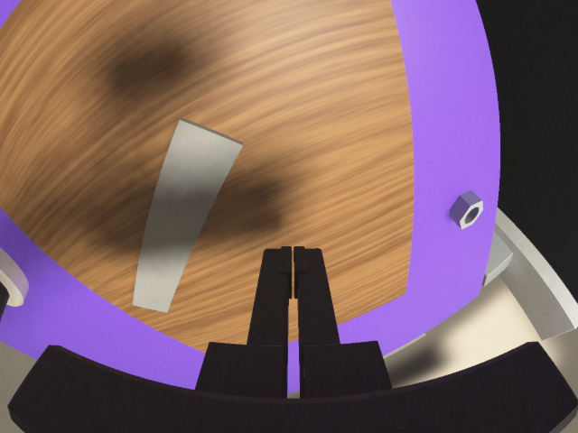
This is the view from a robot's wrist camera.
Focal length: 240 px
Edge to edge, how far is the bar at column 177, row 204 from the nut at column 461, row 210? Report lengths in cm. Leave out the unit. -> 19.9
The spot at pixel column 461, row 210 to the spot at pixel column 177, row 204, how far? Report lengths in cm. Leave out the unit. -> 23.2
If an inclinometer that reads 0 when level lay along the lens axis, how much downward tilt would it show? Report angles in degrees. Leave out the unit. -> 48
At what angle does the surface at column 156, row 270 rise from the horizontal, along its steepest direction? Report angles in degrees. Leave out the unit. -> 0
